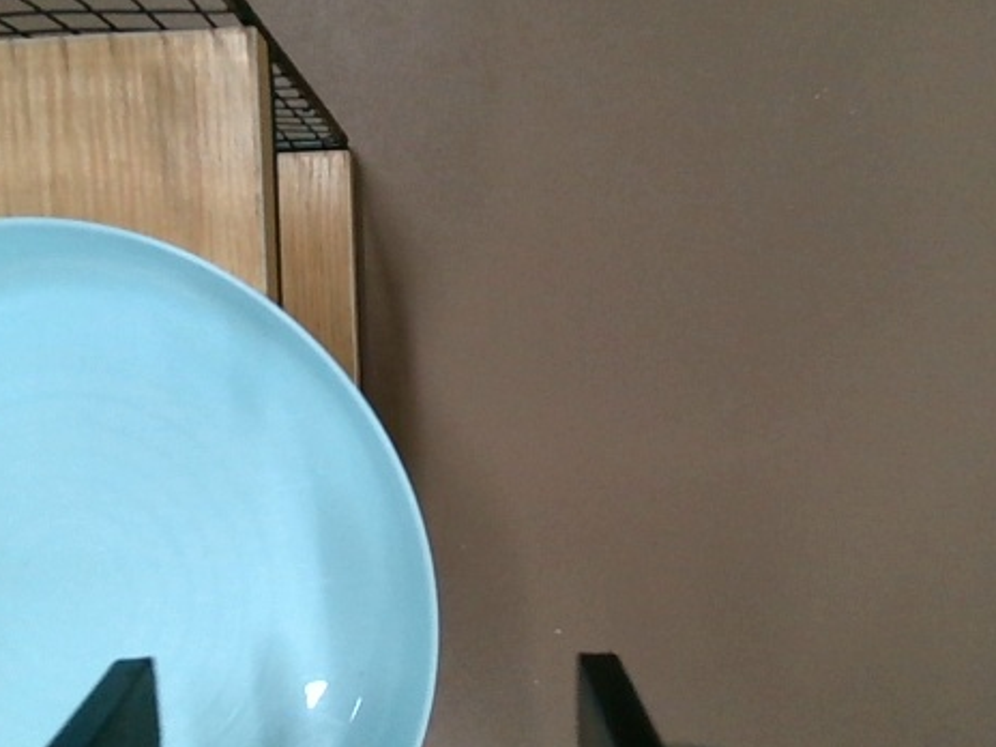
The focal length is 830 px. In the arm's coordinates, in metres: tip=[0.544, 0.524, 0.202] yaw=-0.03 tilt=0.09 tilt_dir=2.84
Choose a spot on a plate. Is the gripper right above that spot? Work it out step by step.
Plate: at (37, 449)
Where the gripper would land: (387, 616)
Error right in the picture ≈ -0.087 m
Error up in the picture ≈ 0.038 m
Picture right, in the arm's axes = (cos(yaw), sin(yaw)) = (cos(-0.03), sin(-0.03)) = (1.000, -0.030)
Picture up, in the arm's axes = (-sin(yaw), cos(yaw)) = (0.030, 1.000)
Move = error right × picture right + error up × picture up = -0.087 × (1.000, -0.030) + 0.038 × (0.030, 1.000) = (-0.086, 0.041) m
Target = tip + move = (0.544, 0.524) + (-0.086, 0.041) = (0.458, 0.565) m
Distance to move = √((-0.086)² + 0.041²) = 0.095 m
Lined up (within 0.02 m)? 0.095 ≥ 0.02, so no
